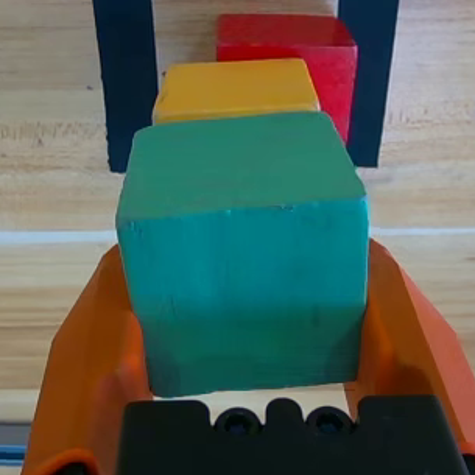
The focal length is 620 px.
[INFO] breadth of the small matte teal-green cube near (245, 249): 4.2 centimetres
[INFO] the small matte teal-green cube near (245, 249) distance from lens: 10.5 centimetres
